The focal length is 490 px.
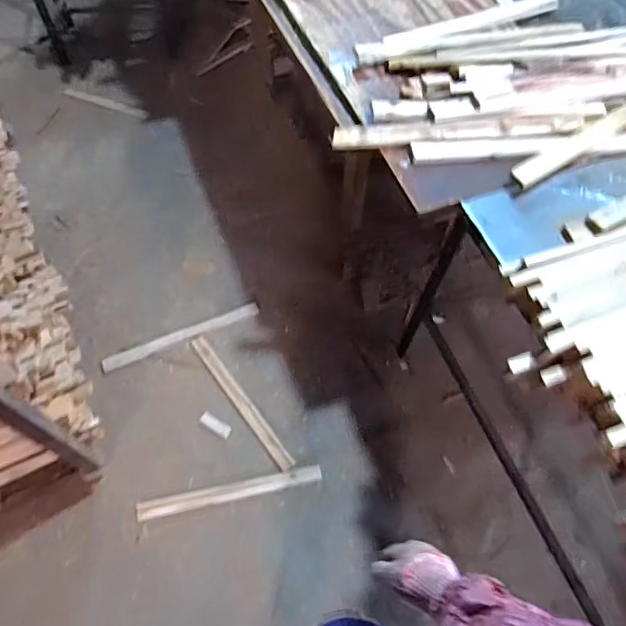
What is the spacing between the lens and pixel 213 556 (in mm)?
1221

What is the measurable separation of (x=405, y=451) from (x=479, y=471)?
0.209 m

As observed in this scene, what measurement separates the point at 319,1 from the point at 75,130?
1.228 metres

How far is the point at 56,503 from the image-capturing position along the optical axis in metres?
1.270

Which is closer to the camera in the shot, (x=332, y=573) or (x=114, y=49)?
(x=332, y=573)

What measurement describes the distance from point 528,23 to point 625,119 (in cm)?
40.9

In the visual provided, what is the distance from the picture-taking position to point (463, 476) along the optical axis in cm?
135.1

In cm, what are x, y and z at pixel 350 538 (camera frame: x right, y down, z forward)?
(9.5, 57.0, 124.4)

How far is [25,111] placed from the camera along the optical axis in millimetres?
1965

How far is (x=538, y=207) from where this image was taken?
0.929m

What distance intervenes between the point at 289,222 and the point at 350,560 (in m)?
1.070

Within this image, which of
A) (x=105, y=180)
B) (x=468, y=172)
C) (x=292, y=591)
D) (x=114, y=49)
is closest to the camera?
(x=468, y=172)

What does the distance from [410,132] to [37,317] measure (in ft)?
2.813

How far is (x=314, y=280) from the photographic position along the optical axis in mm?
1651

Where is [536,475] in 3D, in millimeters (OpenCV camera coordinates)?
(620, 450, 1367)

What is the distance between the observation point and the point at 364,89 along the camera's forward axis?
3.462ft

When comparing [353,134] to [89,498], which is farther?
[89,498]

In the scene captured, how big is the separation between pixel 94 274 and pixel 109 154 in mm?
615

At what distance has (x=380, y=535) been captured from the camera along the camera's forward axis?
1.249 m

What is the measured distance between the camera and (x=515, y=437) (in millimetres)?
1428

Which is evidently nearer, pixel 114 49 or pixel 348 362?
pixel 348 362

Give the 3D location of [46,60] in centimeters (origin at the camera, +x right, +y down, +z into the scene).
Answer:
(-113.1, -107.0, 209.1)

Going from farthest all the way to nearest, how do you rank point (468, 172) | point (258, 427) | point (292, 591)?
1. point (258, 427)
2. point (292, 591)
3. point (468, 172)
